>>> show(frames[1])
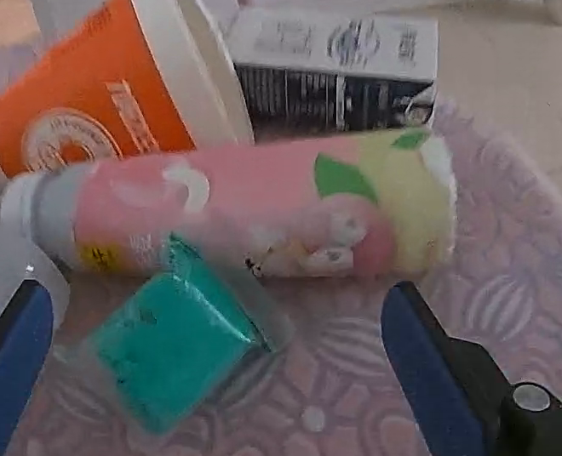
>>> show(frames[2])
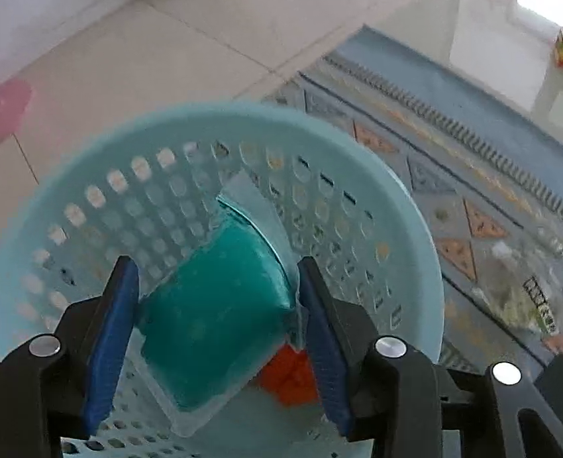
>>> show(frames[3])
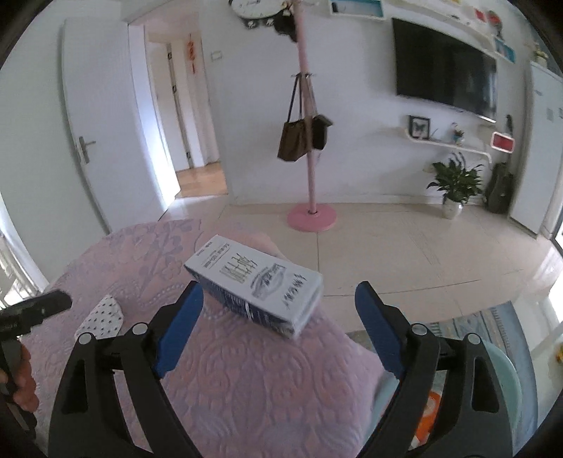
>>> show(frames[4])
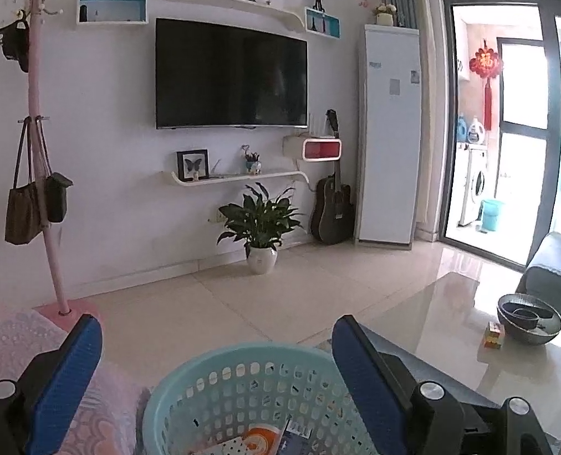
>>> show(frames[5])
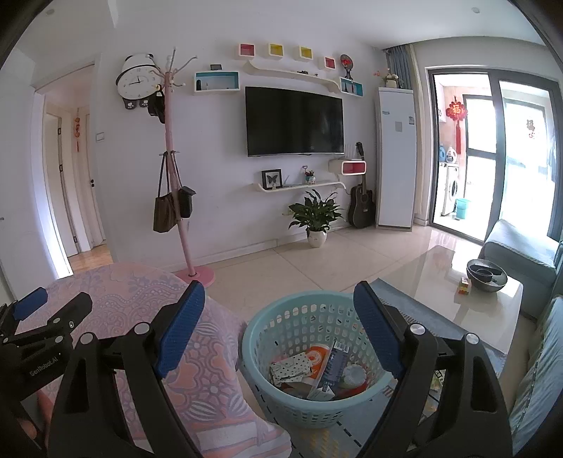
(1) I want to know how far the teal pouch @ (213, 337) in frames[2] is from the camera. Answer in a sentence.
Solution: The depth is 10.8 centimetres.
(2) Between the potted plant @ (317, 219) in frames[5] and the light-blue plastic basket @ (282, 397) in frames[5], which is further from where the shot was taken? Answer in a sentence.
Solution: My answer is the potted plant.
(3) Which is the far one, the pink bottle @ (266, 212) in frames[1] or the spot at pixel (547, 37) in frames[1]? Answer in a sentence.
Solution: The spot at pixel (547, 37) in frames[1] is deeper.
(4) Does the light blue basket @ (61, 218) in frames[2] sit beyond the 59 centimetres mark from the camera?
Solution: Nope.
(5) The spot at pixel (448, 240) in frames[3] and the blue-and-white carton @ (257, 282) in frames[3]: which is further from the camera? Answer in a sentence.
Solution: I think the spot at pixel (448, 240) in frames[3].
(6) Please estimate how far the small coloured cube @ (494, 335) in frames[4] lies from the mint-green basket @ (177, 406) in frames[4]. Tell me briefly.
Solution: Somewhere around 88.4 centimetres.
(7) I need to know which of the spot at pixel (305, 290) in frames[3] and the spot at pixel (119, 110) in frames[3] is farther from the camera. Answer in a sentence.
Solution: The spot at pixel (119, 110) in frames[3] is farther.
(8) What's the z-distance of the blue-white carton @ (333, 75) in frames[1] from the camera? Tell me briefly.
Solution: Approximately 22.2 centimetres.
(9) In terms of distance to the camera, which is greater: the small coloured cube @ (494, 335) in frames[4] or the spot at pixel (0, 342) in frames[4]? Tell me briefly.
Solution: The small coloured cube @ (494, 335) in frames[4].
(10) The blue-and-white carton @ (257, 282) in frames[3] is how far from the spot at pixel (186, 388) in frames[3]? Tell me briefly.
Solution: About 11.9 centimetres apart.
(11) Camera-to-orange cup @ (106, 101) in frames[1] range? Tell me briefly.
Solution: Looks like 19.4 centimetres.
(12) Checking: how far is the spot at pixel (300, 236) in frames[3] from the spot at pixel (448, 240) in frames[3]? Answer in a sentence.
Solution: The distance is about 109.6 centimetres.
